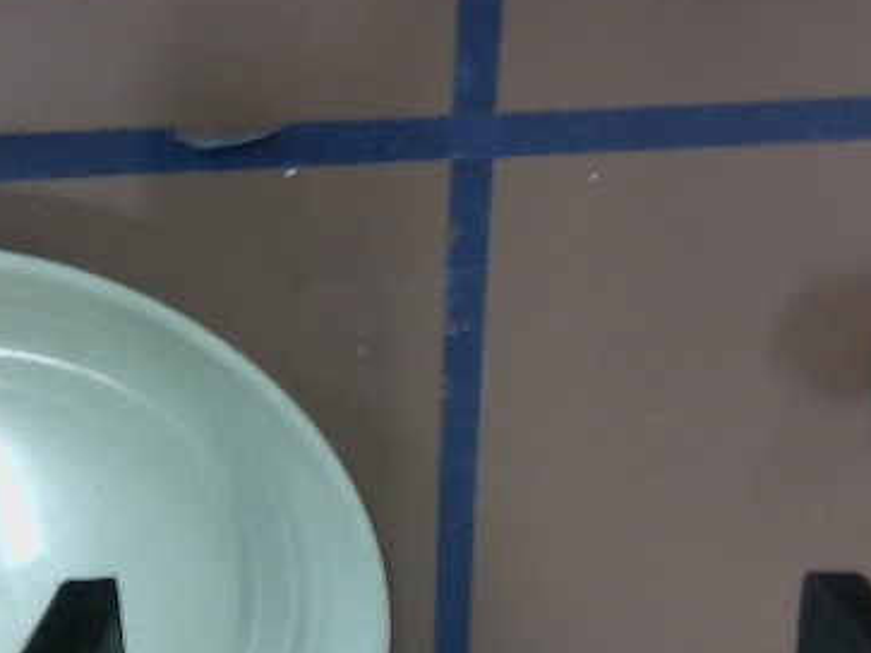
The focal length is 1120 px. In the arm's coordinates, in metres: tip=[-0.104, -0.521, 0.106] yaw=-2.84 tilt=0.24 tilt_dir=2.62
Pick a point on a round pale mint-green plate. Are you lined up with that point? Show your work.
Round pale mint-green plate: at (17, 426)
Going straight down, the gripper lands at: (359, 325)
Offset right in the picture ≈ -0.077 m
Offset up in the picture ≈ -0.015 m
Picture right, in the arm's axes = (cos(yaw), sin(yaw)) = (cos(-2.84), sin(-2.84)) = (-0.955, -0.297)
Picture up, in the arm's axes = (-sin(yaw), cos(yaw)) = (0.297, -0.955)
Move = offset right × picture right + offset up × picture up = -0.077 × (-0.955, -0.297) + (-0.015) × (0.297, -0.955) = (0.069, 0.037) m
Target = tip + move = (-0.104, -0.521) + (0.069, 0.037) = (-0.035, -0.484) m
Length of the move = √(0.069² + 0.037²) = 0.078 m
Lined up (within 0.02 m)? 0.078 ≥ 0.02, so no
